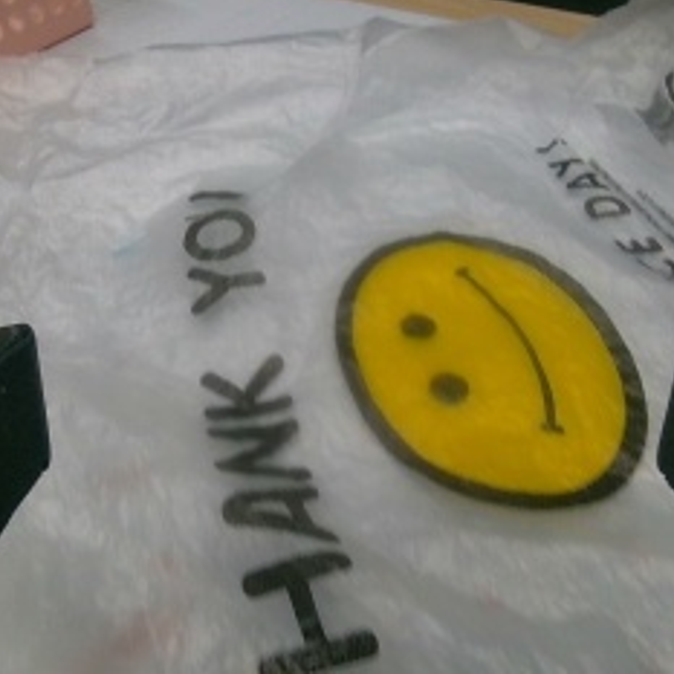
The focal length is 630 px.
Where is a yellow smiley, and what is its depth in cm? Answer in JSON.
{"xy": [490, 368], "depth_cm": 19.7}
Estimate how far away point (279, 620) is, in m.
0.150
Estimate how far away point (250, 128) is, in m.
0.300
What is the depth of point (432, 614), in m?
0.149
